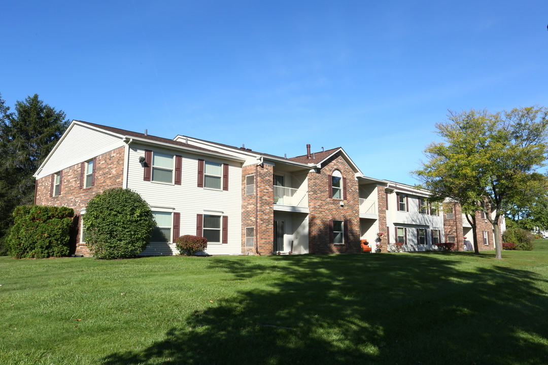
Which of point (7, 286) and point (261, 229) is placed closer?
point (7, 286)

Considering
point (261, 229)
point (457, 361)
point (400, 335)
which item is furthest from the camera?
point (261, 229)

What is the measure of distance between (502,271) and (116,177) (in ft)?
50.6

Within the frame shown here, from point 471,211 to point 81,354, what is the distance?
66.2ft

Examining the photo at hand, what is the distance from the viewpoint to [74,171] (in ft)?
70.1

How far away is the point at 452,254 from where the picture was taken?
78.6 feet

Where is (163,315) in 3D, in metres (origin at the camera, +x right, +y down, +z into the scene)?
(-1.75, 2.10, 6.33)

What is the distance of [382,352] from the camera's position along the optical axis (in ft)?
16.5

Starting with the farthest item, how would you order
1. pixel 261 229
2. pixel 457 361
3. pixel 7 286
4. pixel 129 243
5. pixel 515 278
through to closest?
1. pixel 261 229
2. pixel 129 243
3. pixel 515 278
4. pixel 7 286
5. pixel 457 361

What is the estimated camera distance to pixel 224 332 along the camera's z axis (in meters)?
5.55

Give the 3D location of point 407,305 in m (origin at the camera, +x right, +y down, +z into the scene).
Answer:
(2.48, 2.29, 7.45)

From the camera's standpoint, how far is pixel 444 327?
20.6 ft

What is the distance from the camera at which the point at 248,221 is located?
2048 cm

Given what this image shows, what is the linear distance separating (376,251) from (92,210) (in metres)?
18.8

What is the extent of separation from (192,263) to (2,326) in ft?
24.6

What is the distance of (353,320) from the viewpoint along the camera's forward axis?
6.30m

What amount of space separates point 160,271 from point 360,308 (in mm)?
6181

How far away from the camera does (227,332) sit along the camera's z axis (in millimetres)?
5535

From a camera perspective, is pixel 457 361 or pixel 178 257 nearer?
pixel 457 361

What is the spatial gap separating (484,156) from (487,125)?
78.5 inches

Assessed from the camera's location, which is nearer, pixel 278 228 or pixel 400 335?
pixel 400 335

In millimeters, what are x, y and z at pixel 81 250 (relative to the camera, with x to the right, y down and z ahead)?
(-9070, 3199, 18906)

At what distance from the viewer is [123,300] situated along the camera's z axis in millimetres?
7191
